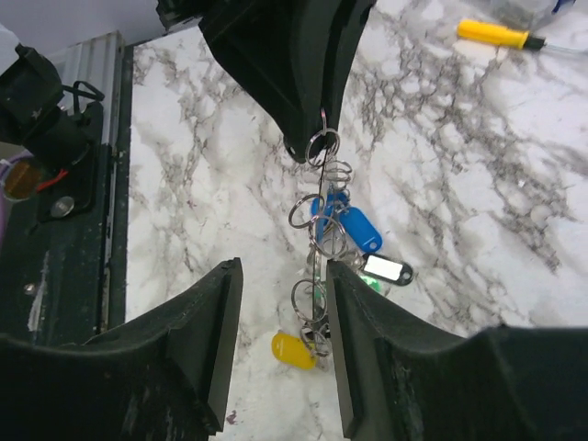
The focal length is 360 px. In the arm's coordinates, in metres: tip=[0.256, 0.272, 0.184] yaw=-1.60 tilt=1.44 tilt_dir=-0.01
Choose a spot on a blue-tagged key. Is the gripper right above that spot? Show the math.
Blue-tagged key: pixel (354, 220)
Going straight down, the gripper lands at: (325, 358)
Offset right in the picture: about 0.034 m
Offset up in the picture: about 0.115 m
Picture right, in the arm's axes = (cos(yaw), sin(yaw)) = (cos(-1.60), sin(-1.60)) = (-0.029, -1.000)
Picture up, in the arm's axes = (-sin(yaw), cos(yaw)) = (1.000, -0.029)
Move = offset right * picture right + offset up * picture up = 0.034 * (-0.029, -1.000) + 0.115 * (1.000, -0.029) = (0.114, -0.037) m
Goal = tip + move = (0.256, 0.272) + (0.114, -0.037) = (0.370, 0.235) m
Distance to move = sqrt(0.114^2 + (-0.037)^2) = 0.120 m
Lined up (within 0.02 m)? 0.120 >= 0.02, so no
